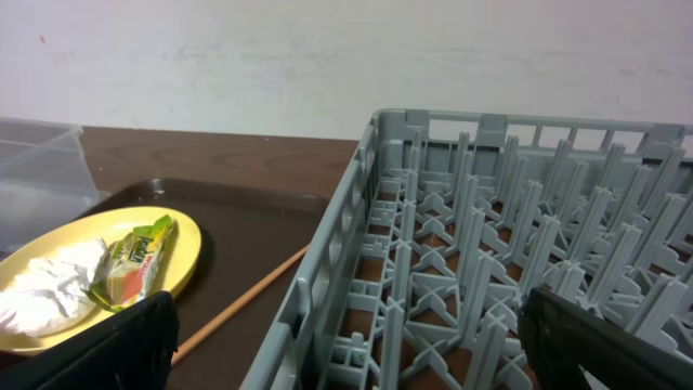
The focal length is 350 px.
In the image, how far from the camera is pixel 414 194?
0.41m

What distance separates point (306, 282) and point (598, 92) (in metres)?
0.52

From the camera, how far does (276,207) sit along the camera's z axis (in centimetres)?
42.7

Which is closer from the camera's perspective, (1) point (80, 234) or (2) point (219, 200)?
(1) point (80, 234)

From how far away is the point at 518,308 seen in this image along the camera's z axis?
27.7 centimetres

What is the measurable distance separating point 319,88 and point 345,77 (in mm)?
47

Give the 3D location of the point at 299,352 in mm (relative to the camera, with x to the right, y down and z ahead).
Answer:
(-23, 85, 187)

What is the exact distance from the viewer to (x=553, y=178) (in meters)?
0.40

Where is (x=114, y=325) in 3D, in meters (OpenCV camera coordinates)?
(-0.048, 0.028, 0.072)

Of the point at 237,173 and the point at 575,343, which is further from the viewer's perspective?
the point at 237,173

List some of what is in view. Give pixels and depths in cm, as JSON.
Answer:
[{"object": "white wall", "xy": [325, 54], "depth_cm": 54.3}]

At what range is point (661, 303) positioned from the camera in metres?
0.21

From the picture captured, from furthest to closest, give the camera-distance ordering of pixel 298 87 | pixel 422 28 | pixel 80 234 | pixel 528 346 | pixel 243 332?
pixel 298 87 → pixel 422 28 → pixel 80 234 → pixel 243 332 → pixel 528 346

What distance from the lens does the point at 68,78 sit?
2.145ft

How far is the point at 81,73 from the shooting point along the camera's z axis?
643 millimetres

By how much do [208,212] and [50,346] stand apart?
0.632 ft

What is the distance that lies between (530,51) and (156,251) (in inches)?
20.89

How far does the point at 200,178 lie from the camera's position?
19.74 inches
